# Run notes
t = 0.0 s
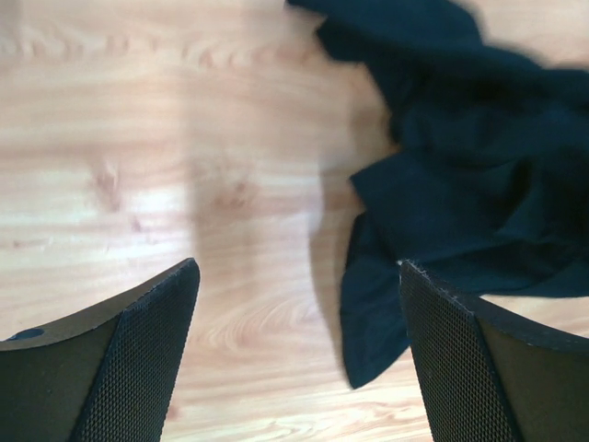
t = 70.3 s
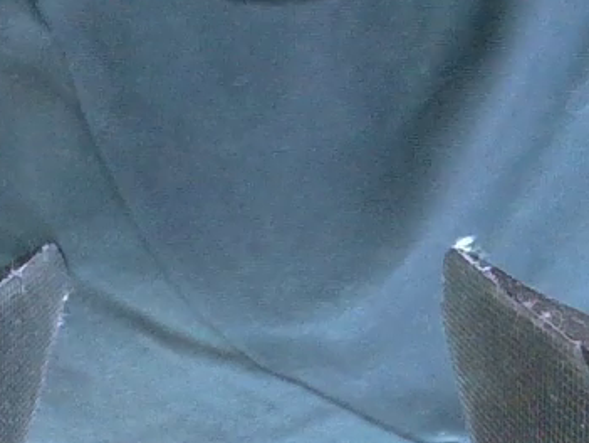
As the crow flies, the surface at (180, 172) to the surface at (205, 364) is 0.054 meters.
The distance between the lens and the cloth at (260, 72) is 0.142 meters.
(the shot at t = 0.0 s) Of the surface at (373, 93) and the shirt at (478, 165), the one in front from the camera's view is the shirt at (478, 165).
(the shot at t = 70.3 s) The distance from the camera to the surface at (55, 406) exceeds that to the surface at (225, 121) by 0.023 meters.
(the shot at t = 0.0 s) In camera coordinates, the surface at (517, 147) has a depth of 0.234 meters.
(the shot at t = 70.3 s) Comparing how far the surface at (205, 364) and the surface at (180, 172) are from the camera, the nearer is the surface at (180, 172).
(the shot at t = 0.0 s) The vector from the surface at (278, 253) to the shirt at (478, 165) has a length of 0.155 meters.
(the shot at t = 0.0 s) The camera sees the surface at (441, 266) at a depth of 0.247 meters.
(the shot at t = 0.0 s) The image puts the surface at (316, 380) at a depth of 0.292 meters.
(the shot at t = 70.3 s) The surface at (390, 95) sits 0.155 meters from the camera.
